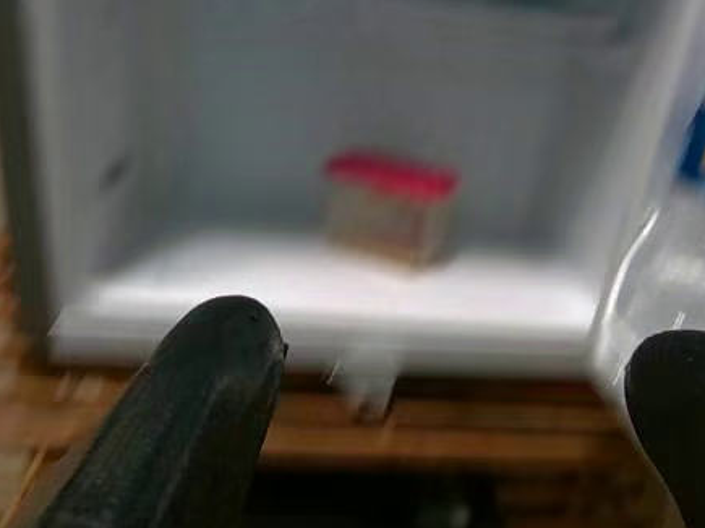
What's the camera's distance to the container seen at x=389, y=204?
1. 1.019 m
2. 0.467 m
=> 2
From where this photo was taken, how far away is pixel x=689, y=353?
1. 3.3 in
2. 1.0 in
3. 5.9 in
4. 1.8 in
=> 1
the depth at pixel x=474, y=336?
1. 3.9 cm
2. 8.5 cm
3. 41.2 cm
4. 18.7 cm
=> 3
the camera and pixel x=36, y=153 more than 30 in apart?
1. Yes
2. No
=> 2
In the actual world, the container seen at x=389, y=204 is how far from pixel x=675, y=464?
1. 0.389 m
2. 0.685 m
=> 1
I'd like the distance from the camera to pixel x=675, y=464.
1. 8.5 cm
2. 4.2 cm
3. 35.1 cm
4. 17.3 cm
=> 1
